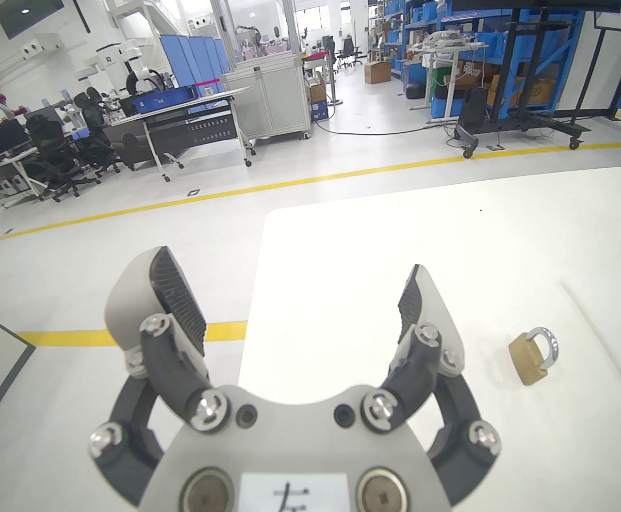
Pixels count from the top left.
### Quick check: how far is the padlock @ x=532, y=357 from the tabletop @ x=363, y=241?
Going straight from the padlock @ x=532, y=357 to the tabletop @ x=363, y=241 covers 26cm.

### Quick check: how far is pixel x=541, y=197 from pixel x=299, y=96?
Going straight from pixel x=541, y=197 to pixel x=299, y=96 covers 299cm.

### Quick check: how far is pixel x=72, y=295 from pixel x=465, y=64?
Going straight from pixel x=72, y=295 to pixel x=465, y=64 covers 444cm.

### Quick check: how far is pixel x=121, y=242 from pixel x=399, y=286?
Going straight from pixel x=121, y=242 to pixel x=399, y=286 covers 226cm.

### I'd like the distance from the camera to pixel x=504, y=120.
The camera sees pixel x=504, y=120 at a depth of 196cm.

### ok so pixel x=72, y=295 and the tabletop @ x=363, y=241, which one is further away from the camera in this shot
Comparing pixel x=72, y=295 with the tabletop @ x=363, y=241, the object at greater depth is pixel x=72, y=295.

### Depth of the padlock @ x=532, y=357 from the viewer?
The padlock @ x=532, y=357 sits 21cm from the camera.

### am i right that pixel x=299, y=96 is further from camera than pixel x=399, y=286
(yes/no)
yes

